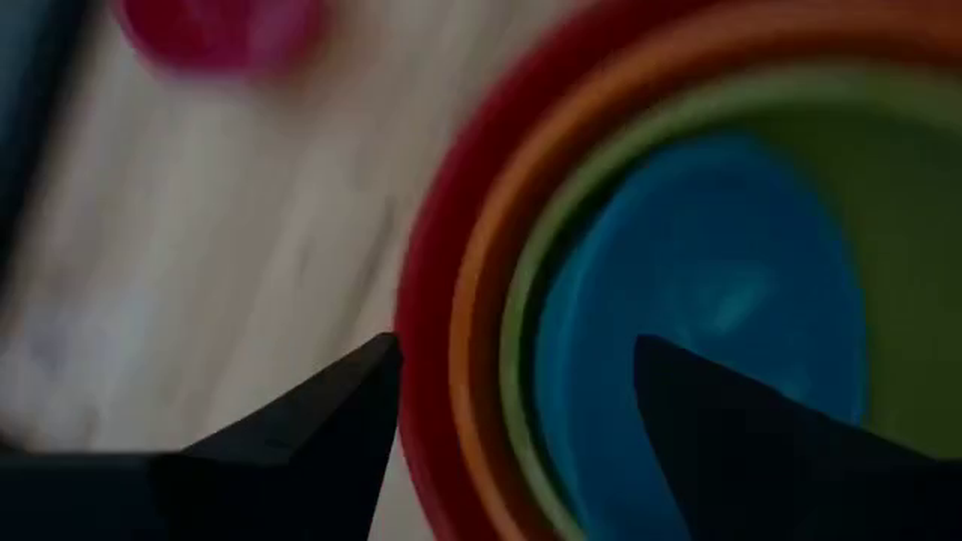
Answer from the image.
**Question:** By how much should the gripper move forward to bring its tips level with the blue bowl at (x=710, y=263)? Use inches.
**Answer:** ~2.9 inches

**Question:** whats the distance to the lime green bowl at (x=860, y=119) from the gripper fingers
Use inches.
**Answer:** ~5.5 inches

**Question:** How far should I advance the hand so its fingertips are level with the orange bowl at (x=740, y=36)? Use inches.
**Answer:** ~2.8 inches

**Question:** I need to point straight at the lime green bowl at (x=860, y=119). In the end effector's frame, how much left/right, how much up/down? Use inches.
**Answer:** right: 4.4 inches, then up: 2.0 inches

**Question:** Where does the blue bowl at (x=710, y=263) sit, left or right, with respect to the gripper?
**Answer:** right

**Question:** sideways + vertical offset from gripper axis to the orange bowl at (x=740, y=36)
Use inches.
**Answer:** right: 2.8 inches, then up: 2.9 inches

